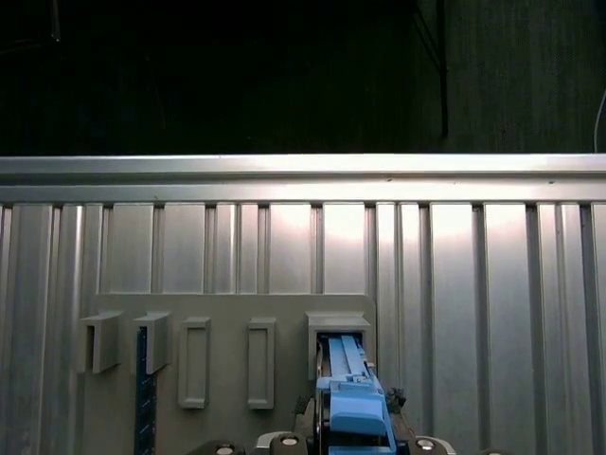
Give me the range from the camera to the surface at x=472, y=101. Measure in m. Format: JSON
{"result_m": 1.034}
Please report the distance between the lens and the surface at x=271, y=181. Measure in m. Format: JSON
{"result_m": 0.273}
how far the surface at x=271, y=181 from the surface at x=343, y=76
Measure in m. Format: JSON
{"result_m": 0.877}
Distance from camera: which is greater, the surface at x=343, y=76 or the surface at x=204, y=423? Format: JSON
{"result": "surface at x=343, y=76"}
